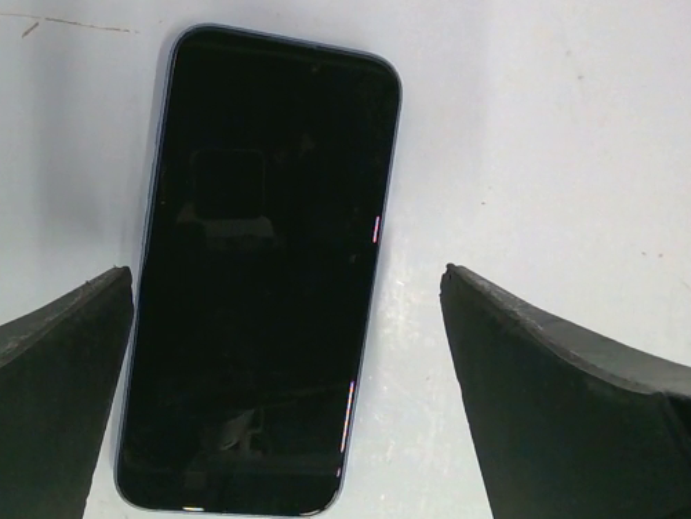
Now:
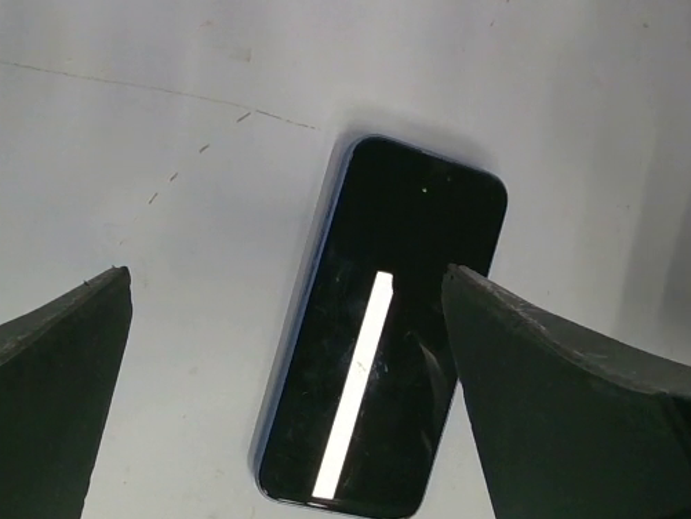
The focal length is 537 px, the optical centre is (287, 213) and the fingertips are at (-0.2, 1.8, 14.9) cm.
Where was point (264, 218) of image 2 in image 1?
[79, 155]
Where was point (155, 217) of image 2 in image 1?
out of view
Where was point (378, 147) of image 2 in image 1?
[212, 39]
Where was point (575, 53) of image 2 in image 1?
out of view
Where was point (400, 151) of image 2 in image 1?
[243, 40]
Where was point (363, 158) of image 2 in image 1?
[193, 55]
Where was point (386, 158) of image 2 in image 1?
[225, 52]
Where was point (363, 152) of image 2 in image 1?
[192, 48]
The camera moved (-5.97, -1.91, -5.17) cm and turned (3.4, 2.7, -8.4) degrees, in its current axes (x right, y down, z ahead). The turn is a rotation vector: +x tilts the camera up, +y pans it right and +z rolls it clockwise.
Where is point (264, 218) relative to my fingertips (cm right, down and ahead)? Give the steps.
Same point in image 1: (79, 155)
Lens distortion: small
Without the rotation = (79, 155) rotated by (-3.4, -2.7, 8.4) degrees = (59, 154)
Disparity in x = 59 - 264 = -205 px
Pixels from centre = 59 - 287 = -228 px
Depth = (focal length · move right - pixels from centre · move ahead) / disparity = (537 · (-5.97) - (-228) · (-5.17)) / (-205) = (-3205.89 - 1178.76) / (-205) = -4384.65 / (-205) = 21.4 cm
Right of the camera = (x - centre x) · depth / focal length = (264 - 287) · 21.4 / 537 = -0.9 cm
Down from the camera = (y - centre y) · depth / focal length = (218 - 213) · 21.4 / 537 = 0.2 cm
From the fingertips = (right, down, depth) - fingertips = (-0.9, 0.2, 21.4) - (-0.2, 1.8, 14.9) = (-0.7, -1.6, 6.5) cm
If I closed now, would that point be between the fingertips? no
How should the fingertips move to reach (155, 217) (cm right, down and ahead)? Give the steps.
Same point in image 1: out of view, so can't triangulate
Depth by eye ≈ 20.6 cm
Right of the camera = (x - centre x) · depth / focal length = (155 - 287) · 20.6 / 537 = -5.1 cm
Down from the camera = (y - centre y) · depth / focal length = (217 - 213) · 20.6 / 537 = 0.2 cm
From the fingertips = (right, down, depth) - fingertips = (-5.1, 0.2, 20.6) - (-0.2, 1.8, 14.9) = (-4.9, -1.6, 5.7) cm
If I closed now, would that point be between the fingertips? no
